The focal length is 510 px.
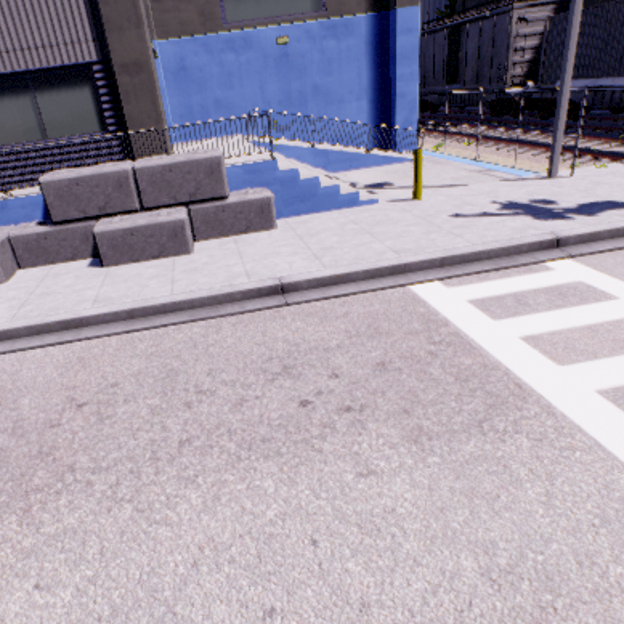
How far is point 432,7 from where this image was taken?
158ft

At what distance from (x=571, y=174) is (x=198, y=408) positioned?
12438mm

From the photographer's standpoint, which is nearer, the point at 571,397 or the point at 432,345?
the point at 571,397

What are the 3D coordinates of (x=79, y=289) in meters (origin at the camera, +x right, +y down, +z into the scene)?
(-4.46, -0.40, 9.58)

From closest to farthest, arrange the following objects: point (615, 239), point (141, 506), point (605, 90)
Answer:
point (141, 506) < point (615, 239) < point (605, 90)

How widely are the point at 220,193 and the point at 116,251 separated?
269 cm

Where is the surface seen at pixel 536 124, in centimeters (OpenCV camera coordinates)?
(998, -823, 2547)

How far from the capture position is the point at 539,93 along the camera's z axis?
992 inches

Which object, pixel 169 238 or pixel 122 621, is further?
pixel 169 238

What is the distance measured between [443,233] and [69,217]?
7.94 meters

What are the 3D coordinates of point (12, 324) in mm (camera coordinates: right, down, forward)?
(-4953, 225, 8095)

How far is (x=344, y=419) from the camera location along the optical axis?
5429 millimetres

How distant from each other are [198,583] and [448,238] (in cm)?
832

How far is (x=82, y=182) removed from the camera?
11056mm

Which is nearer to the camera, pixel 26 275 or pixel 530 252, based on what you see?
pixel 530 252

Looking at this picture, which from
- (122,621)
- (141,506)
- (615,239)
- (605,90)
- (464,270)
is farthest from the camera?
(605,90)

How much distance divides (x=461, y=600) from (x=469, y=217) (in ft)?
31.0

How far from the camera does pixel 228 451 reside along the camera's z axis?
198 inches

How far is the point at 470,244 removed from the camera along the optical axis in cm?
984

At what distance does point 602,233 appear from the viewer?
990cm

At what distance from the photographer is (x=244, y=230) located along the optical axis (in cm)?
1223

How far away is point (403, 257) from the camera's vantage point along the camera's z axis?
371 inches

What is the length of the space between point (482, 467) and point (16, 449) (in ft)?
15.9
